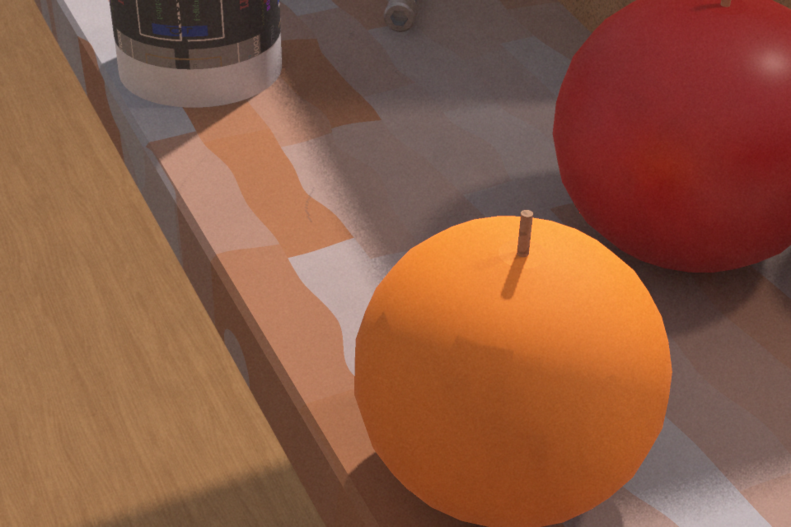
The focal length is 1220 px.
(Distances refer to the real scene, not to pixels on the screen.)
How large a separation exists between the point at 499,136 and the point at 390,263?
8.2 centimetres

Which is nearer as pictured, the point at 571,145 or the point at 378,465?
the point at 378,465

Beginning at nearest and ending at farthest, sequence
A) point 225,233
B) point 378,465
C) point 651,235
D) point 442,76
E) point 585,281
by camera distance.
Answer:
point 585,281 → point 378,465 → point 651,235 → point 225,233 → point 442,76

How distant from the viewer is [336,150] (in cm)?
40.6

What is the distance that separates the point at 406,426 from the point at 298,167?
6.52 inches

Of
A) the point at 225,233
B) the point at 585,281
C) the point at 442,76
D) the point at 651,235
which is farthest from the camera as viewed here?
the point at 442,76

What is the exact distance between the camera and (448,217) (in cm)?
37.6

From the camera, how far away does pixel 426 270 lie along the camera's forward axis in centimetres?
25.5

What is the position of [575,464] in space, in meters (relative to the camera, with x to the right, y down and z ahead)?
(0.036, 0.040, 0.243)

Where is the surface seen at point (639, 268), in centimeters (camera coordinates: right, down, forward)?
(7.2, 0.1, 35.7)

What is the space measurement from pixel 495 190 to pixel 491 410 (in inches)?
6.27

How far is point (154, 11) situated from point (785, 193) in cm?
21.4

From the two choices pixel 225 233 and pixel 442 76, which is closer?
pixel 225 233

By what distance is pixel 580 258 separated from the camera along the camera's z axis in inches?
10.00

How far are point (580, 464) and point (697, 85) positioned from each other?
114mm

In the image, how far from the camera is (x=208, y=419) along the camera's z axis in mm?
1492

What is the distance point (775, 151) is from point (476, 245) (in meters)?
0.097

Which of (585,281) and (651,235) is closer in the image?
(585,281)

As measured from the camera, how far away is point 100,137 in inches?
79.23

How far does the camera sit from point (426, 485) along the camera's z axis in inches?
9.98

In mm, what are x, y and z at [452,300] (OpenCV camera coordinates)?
(12, 7, 246)

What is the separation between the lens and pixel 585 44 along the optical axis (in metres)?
0.342

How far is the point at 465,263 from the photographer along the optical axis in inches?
9.90
